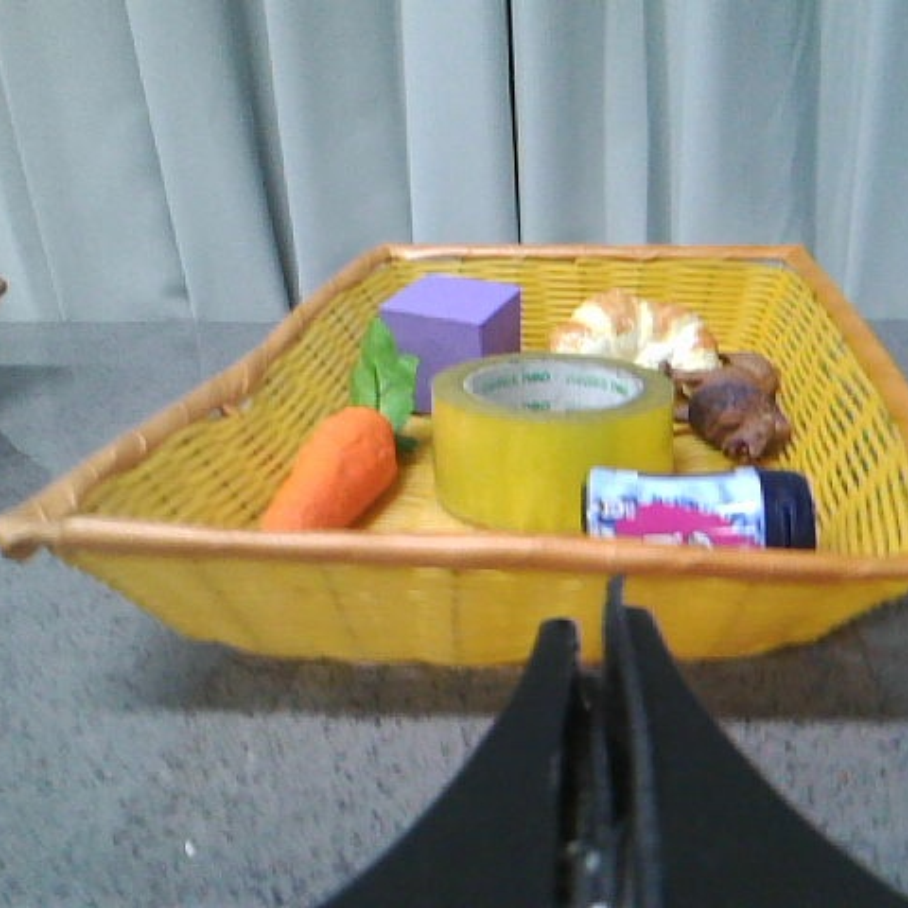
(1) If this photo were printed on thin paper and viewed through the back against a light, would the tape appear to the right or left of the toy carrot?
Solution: Left.
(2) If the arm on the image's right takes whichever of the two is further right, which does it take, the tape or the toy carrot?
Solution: The tape.
